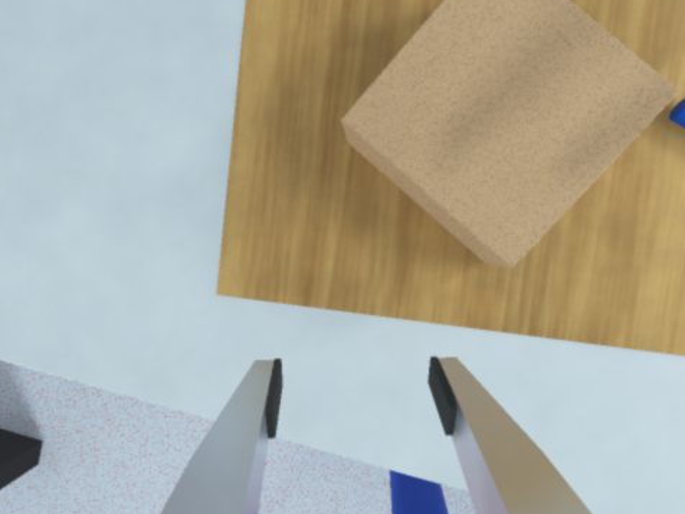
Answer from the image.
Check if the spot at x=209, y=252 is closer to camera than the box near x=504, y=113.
no
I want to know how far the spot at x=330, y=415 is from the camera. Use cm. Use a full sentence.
The spot at x=330, y=415 lies at roughly 28.6 cm from the camera.
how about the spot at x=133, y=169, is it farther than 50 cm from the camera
no
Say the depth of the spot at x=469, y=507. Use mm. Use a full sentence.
The range from the camera to the spot at x=469, y=507 is 1202 mm.
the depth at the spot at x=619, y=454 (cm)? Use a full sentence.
In camera coordinates, the spot at x=619, y=454 has a depth of 27.3 cm.
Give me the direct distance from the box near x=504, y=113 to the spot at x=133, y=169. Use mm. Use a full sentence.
The direct distance between the box near x=504, y=113 and the spot at x=133, y=169 works out to 238 mm.
